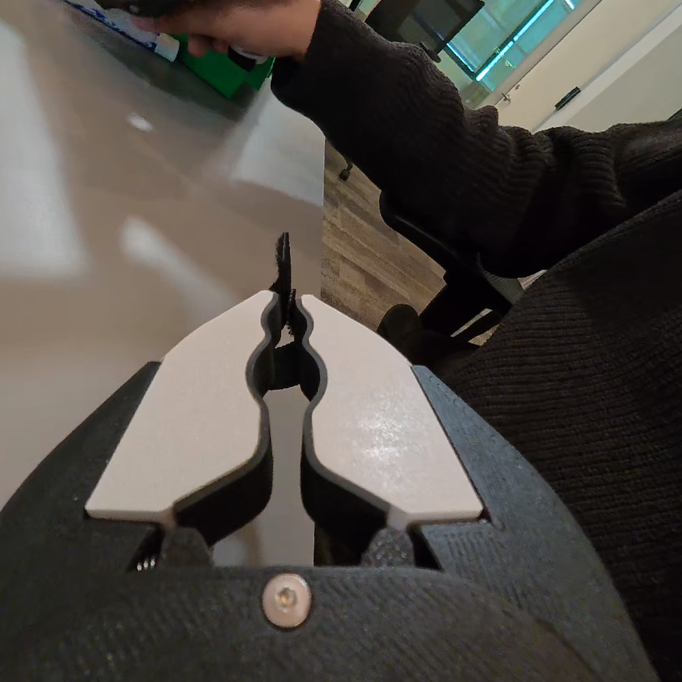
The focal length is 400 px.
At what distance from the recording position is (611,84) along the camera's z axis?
8.583 feet

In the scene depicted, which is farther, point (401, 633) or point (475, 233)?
point (475, 233)

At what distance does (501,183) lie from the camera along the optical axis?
1.187 ft

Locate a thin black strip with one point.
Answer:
(284, 260)

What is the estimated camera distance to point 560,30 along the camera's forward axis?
10.911 ft

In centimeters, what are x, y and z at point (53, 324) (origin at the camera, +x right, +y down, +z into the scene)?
(-12.0, -0.7, 15.5)

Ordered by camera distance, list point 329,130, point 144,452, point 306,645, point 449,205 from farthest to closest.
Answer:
point 449,205 > point 329,130 > point 144,452 > point 306,645

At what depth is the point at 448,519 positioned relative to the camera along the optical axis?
0.220 ft

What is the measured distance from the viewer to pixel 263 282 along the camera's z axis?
0.870 feet

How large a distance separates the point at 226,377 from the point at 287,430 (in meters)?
0.129

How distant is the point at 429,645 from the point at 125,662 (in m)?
0.034

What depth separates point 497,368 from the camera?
0.304 m

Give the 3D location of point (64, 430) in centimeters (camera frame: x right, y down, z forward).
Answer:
(-10.2, 3.3, 13.8)

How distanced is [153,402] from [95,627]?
4.2cm

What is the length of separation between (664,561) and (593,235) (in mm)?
257

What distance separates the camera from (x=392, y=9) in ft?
7.516

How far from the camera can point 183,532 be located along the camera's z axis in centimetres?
5.9

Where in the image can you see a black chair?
[427,5]
